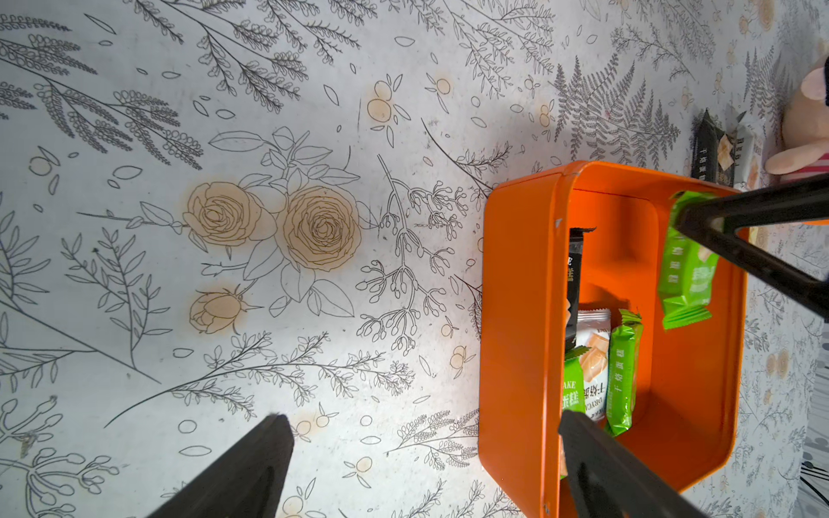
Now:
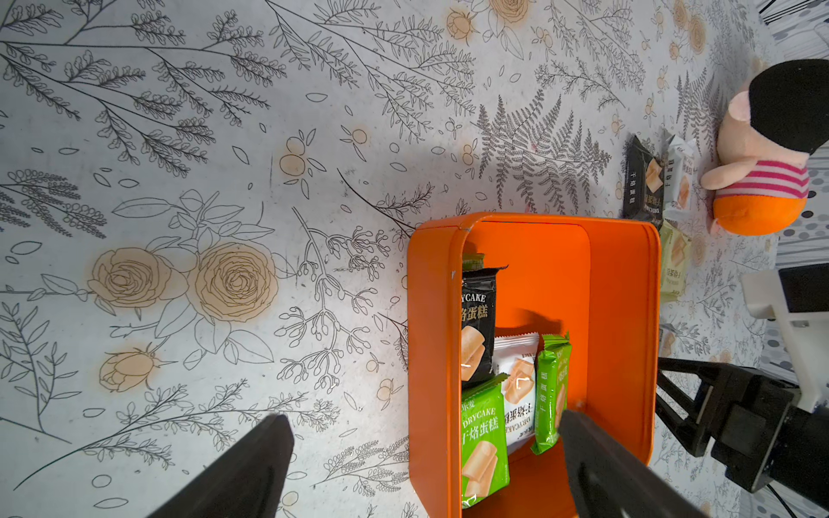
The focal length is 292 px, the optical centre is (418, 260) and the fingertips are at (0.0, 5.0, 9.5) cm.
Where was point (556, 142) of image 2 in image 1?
[628, 111]
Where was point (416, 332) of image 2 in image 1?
[492, 297]
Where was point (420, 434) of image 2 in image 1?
[493, 405]
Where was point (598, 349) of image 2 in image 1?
[667, 333]
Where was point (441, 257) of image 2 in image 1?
[538, 208]
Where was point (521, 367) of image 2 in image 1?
[596, 342]
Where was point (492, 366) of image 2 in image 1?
[570, 338]
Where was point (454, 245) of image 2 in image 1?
[559, 191]
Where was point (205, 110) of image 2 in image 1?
[299, 45]
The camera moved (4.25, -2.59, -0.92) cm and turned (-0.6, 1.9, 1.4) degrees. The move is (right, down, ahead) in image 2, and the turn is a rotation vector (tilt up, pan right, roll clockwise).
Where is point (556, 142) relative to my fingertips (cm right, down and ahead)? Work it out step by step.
In image 1: (628, 111)
Lens distortion: small
Corrected for the turn = (628, 111) rotated by (0.6, -1.9, -1.4) degrees = (611, 106)
Parallax in x = 611 - 556 = 55 px
Pixels from centre = 611 - 418 = 193 px
Depth = (focal length × move right - pixels from centre × move ahead) / parallax = (292 × 4.25 - 193 × (-0.92)) / 55 = (1241 - (-177.56)) / 55 = 1418.56 / 55 = 25.8 cm
Right of the camera ≈ 12.2 cm
Down from the camera ≈ -9.8 cm
Offset = (right, down, depth) - fingertips = (12.2, -9.8, 25.8) - (0.0, 5.0, 9.5) = (12.2, -14.8, 16.3) cm
Is that point where the fingertips would close? no
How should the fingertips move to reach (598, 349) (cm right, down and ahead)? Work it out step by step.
In image 1: (667, 333)
Lens distortion: small
Corrected for the turn = (667, 333) rotated by (0.6, -1.9, -1.4) degrees = (652, 322)
Parallax in x = 652 - 598 = 54 px
Pixels from centre = 652 - 418 = 234 px
Depth = (focal length × move right - pixels from centre × move ahead) / parallax = (292 × 4.25 - 234 × (-0.92)) / 54 = (1241 - (-215.28)) / 54 = 1456.28 / 54 = 27.0 cm
Right of the camera ≈ 16.6 cm
Down from the camera ≈ 7.8 cm
Offset = (right, down, depth) - fingertips = (16.6, 7.8, 27.0) - (0.0, 5.0, 9.5) = (16.6, 2.8, 17.5) cm
Is that point where the fingertips would close? no
